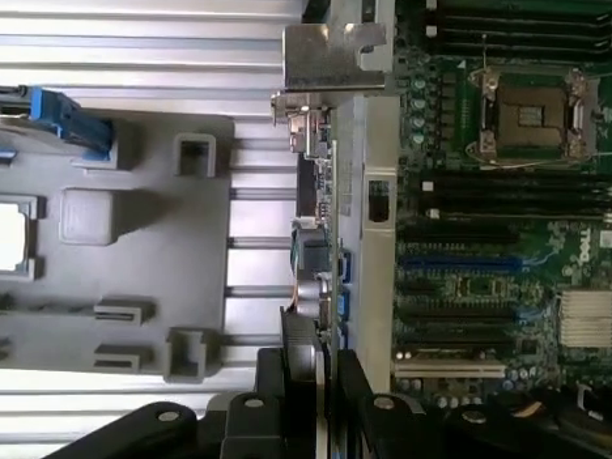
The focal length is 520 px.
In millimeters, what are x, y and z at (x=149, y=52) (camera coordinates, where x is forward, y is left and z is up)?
(395, 124, 141)

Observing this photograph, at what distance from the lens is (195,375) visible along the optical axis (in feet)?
1.231

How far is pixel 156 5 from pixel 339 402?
36.5 cm

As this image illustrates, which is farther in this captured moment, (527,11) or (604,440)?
(527,11)

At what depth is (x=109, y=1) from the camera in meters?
0.388

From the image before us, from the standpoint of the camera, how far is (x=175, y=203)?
1.312ft

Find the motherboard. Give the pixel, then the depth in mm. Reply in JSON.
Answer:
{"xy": [531, 203], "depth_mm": 411}

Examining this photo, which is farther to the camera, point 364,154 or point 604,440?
point 604,440

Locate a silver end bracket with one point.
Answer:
[331,59]

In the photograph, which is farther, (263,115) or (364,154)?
(263,115)

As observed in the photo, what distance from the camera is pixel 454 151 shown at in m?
0.404

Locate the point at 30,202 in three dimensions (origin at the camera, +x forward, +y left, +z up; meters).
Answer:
(0.375, 0.209, 0.021)

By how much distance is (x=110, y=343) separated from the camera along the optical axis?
39.6cm

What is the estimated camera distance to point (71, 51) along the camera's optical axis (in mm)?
389

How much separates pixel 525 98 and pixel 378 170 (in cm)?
22.1

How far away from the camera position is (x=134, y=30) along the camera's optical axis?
1.288 feet

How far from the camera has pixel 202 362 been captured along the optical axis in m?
0.372

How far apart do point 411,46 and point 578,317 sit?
24.9cm

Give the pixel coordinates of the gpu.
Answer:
[311, 216]

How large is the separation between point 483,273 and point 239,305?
193 mm
